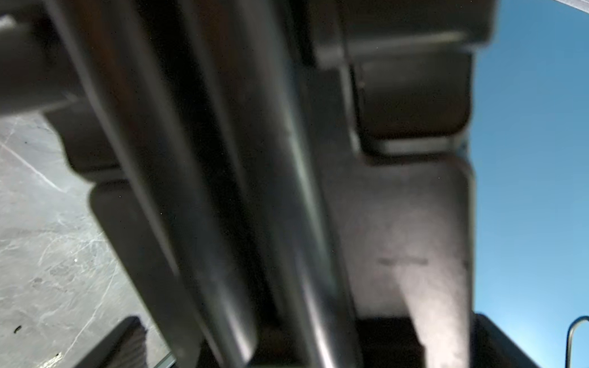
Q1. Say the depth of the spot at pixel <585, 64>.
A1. 21.5 inches.

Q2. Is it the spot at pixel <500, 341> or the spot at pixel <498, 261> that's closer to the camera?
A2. The spot at pixel <500, 341>.

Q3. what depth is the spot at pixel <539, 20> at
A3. 21.9 inches.

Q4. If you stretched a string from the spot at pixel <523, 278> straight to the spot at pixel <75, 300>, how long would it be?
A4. 25.8 inches.

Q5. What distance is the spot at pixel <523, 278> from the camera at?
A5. 26.0 inches.

